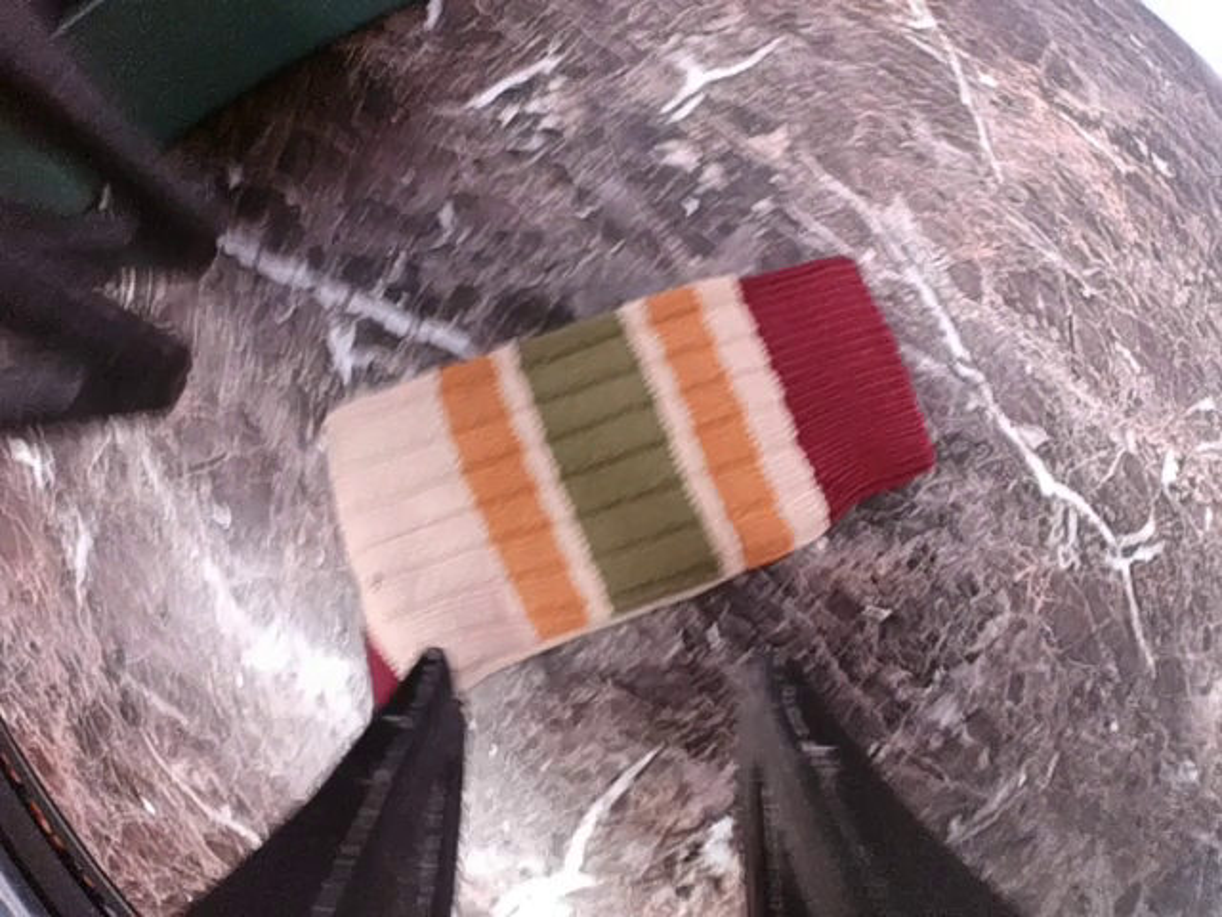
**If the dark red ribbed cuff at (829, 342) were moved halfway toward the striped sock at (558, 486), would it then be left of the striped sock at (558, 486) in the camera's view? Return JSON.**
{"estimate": "no"}

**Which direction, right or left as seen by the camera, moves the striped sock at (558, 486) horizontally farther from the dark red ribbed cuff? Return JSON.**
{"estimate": "left"}

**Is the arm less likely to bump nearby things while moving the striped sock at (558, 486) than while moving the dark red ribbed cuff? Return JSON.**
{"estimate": "no"}

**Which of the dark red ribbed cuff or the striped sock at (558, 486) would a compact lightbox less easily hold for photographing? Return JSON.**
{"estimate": "the striped sock"}

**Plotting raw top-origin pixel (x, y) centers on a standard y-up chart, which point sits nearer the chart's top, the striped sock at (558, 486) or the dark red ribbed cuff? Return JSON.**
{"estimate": "the striped sock"}

